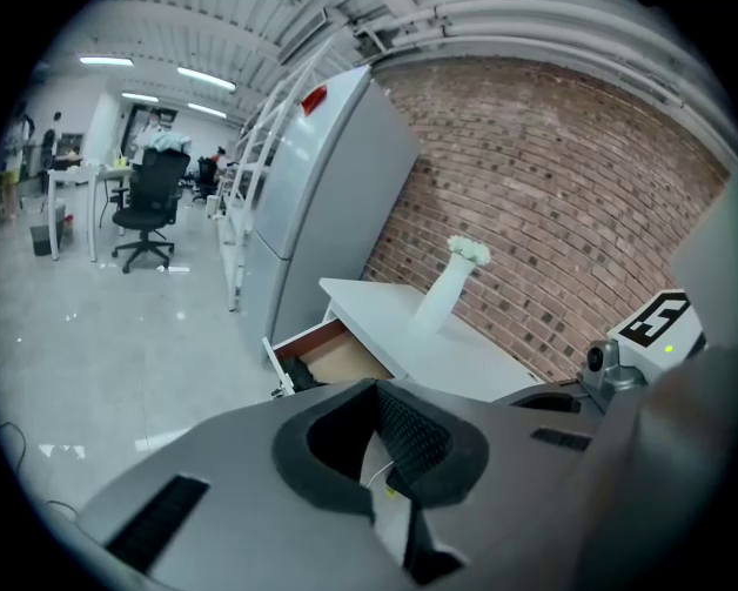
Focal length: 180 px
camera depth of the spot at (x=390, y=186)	84.6cm.
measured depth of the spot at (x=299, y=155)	59.1cm.
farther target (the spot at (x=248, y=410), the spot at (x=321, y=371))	The spot at (x=321, y=371).
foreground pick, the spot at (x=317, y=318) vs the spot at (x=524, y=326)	The spot at (x=524, y=326).
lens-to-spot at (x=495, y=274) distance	70.7cm.
